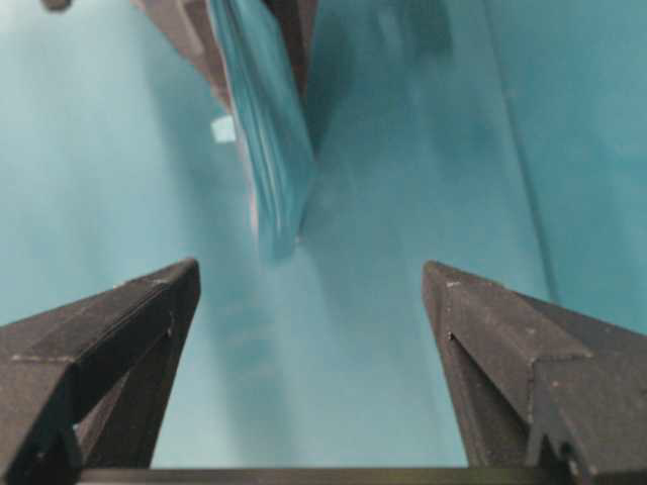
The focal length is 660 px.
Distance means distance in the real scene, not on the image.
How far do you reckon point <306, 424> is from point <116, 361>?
~271 mm
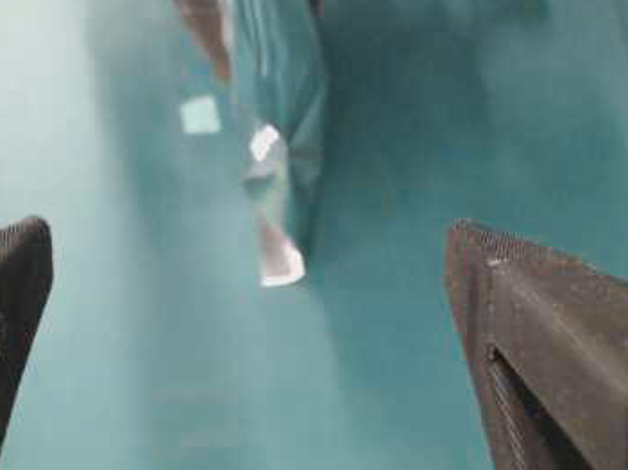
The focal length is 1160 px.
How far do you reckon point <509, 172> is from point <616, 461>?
~310 mm
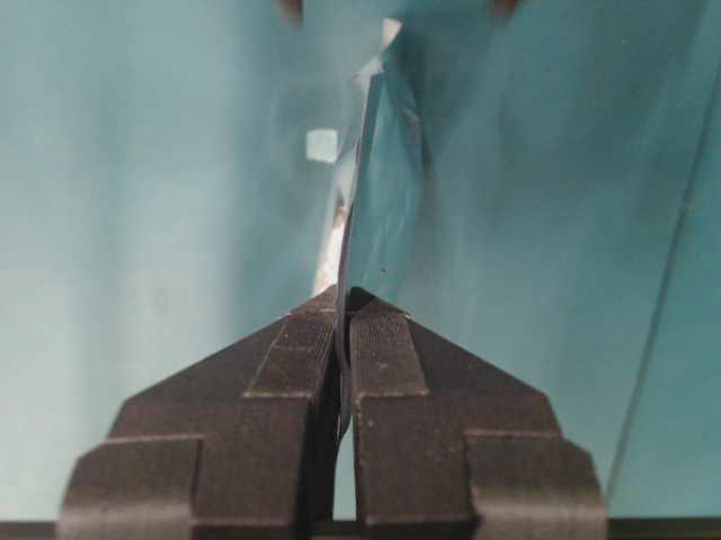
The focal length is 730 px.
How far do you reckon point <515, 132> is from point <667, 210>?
~77 mm
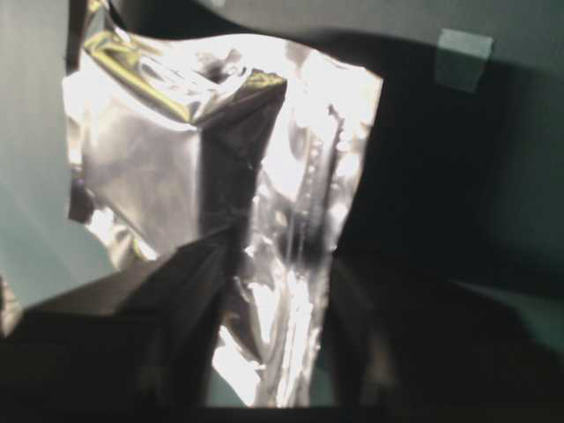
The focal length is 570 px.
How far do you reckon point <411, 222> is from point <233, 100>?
~64 mm
